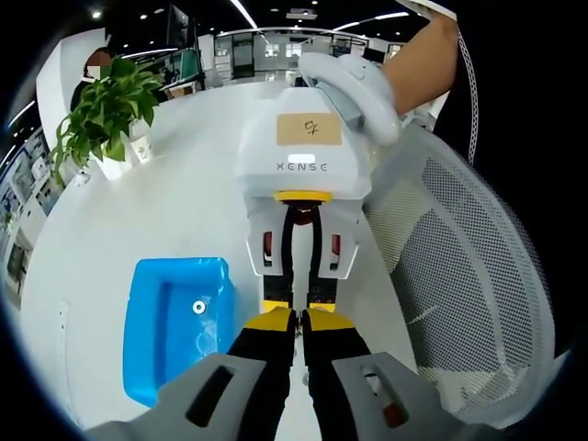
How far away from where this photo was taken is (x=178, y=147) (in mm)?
458

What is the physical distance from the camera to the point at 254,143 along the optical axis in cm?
7.2

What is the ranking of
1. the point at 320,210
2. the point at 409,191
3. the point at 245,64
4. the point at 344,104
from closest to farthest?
the point at 344,104 < the point at 320,210 < the point at 409,191 < the point at 245,64

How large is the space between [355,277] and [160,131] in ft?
2.728

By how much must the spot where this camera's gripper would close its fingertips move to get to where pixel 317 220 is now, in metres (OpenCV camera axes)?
(0.011, -0.059, 0.024)

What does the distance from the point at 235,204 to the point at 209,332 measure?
0.201m

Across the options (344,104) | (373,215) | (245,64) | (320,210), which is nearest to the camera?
(344,104)

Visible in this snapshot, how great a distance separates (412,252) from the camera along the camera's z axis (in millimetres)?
246

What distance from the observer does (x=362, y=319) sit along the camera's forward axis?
19.3 cm

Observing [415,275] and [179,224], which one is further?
[179,224]

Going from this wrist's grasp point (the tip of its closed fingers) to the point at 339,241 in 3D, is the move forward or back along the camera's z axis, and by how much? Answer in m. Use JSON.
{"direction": "forward", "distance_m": 0.021}

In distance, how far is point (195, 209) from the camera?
0.977 ft

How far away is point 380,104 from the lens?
2.65 inches

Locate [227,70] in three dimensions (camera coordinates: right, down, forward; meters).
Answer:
(-1.913, -4.148, 3.860)

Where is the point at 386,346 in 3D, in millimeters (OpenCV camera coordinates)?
(101, 142, 169)

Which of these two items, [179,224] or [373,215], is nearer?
[179,224]

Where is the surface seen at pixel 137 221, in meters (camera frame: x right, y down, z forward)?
(-0.301, 0.001, 0.274)

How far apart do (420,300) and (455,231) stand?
104mm

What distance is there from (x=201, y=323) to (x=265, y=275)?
118 mm

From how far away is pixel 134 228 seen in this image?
0.263 metres

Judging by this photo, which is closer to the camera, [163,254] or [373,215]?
[163,254]

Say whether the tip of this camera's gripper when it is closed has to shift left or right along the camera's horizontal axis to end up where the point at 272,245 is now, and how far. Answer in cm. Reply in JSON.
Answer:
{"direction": "left", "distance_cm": 2.2}

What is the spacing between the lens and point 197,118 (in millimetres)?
624

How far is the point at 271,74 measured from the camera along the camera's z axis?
4.042m

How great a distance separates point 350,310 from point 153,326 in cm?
23.7

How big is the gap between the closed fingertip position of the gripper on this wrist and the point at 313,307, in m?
0.028

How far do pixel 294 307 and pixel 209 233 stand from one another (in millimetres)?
162
